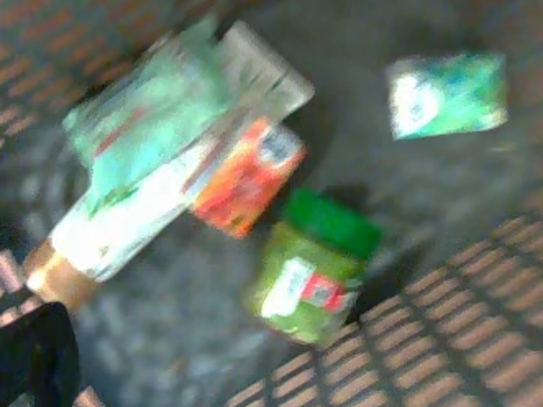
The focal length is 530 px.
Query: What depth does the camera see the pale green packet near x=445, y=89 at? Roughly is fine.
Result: 37 cm
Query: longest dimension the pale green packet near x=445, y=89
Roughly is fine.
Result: 8 cm
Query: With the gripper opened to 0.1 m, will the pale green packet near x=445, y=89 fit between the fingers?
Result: yes
